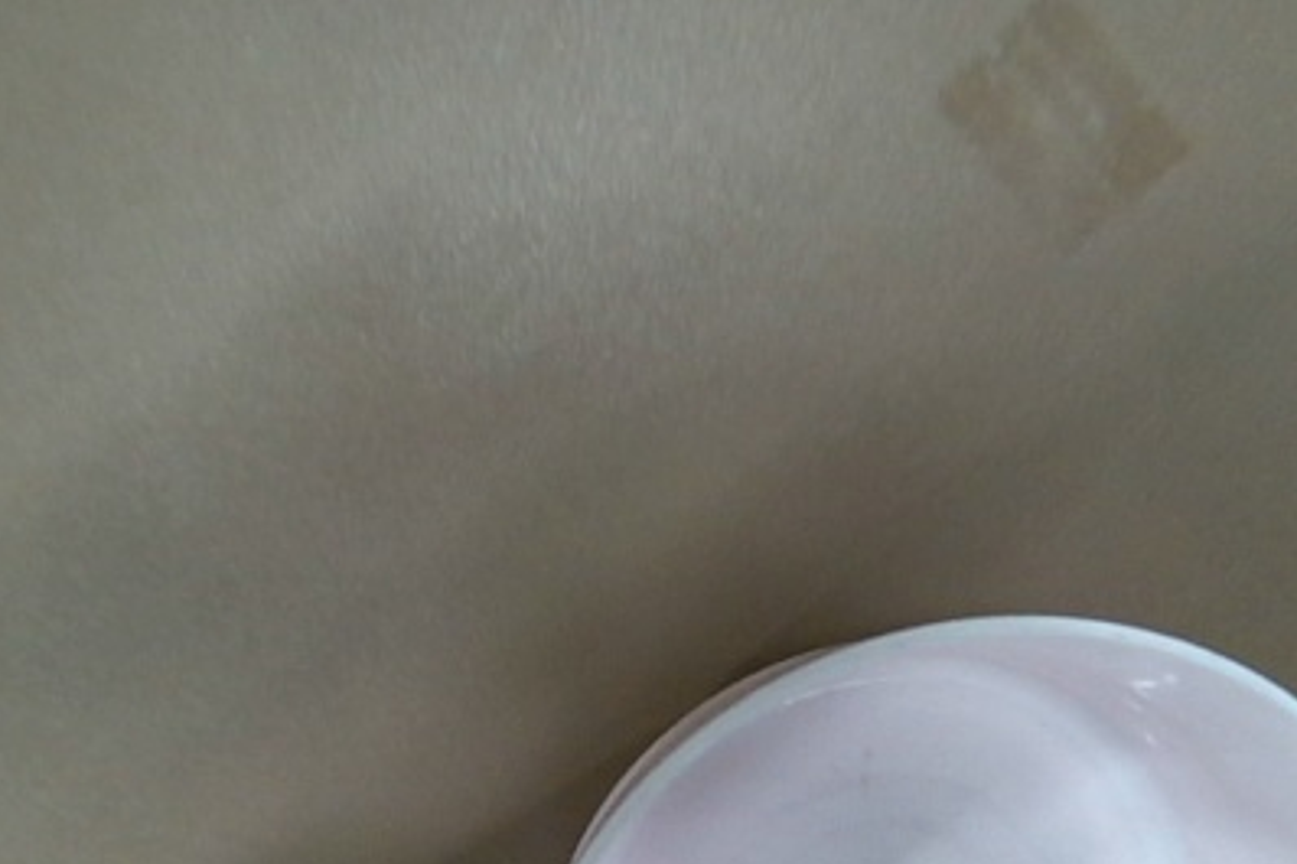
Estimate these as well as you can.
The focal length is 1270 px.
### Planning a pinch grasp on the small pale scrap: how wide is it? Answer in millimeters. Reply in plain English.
It measures about 22 millimeters.

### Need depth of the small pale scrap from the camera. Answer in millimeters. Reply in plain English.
About 167 millimeters from the camera.

